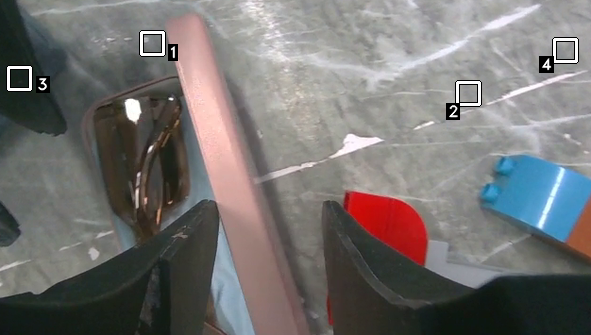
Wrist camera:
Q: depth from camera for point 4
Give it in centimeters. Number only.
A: 22.3
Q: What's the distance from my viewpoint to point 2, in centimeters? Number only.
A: 22.5
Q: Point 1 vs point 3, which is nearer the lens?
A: point 3
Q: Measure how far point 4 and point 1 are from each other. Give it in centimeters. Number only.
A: 23.0
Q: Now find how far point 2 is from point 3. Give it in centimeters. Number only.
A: 22.6
